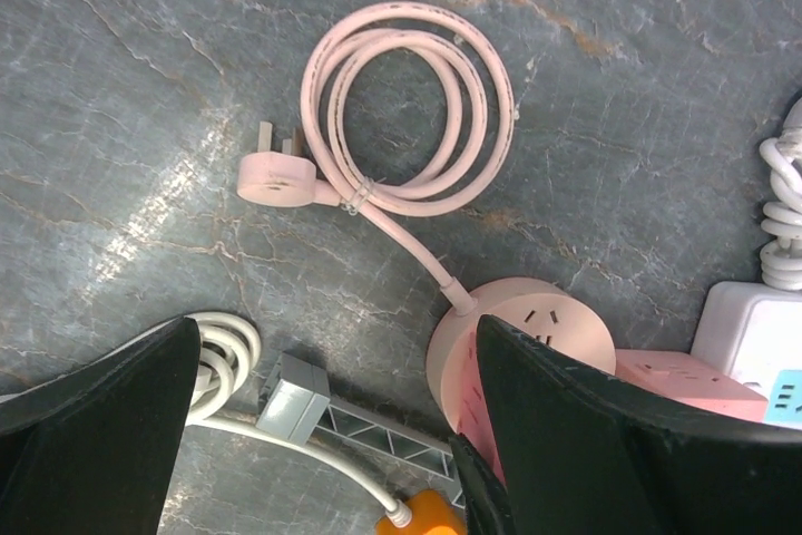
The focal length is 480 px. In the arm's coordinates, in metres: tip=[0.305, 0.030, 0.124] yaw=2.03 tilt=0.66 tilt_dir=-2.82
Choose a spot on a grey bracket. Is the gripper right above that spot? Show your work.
Grey bracket: pixel (300, 395)
Spot straight below the gripper: (314, 254)
Error right in the picture ≈ -0.010 m
Error up in the picture ≈ -0.067 m
Picture right, in the arm's axes = (cos(yaw), sin(yaw)) = (cos(2.03), sin(2.03)) = (-0.443, 0.896)
Picture up, in the arm's axes = (-sin(yaw), cos(yaw)) = (-0.896, -0.443)
Move = error right * picture right + error up * picture up = -0.010 * (-0.443, 0.896) + (-0.067) * (-0.896, -0.443) = (0.064, 0.021) m
Target = tip + move = (0.305, 0.030) + (0.064, 0.021) = (0.369, 0.051) m
Distance to move = sqrt(0.064^2 + 0.021^2) = 0.067 m
Lined up (within 0.02 m)? 0.067 >= 0.02, so no
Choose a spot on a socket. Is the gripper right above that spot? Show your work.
Socket: pixel (530, 318)
Spot straight below the gripper: (314, 254)
Error right in the picture ≈ 0.112 m
Error up in the picture ≈ -0.031 m
Picture right, in the arm's axes = (cos(yaw), sin(yaw)) = (cos(2.03), sin(2.03)) = (-0.443, 0.896)
Picture up, in the arm's axes = (-sin(yaw), cos(yaw)) = (-0.896, -0.443)
Move = error right * picture right + error up * picture up = 0.112 * (-0.443, 0.896) + (-0.031) * (-0.896, -0.443) = (-0.022, 0.114) m
Target = tip + move = (0.305, 0.030) + (-0.022, 0.114) = (0.283, 0.144) m
Distance to move = sqrt((-0.022)^2 + 0.114^2) = 0.116 m
Lined up (within 0.02 m)? 0.116 >= 0.02, so no
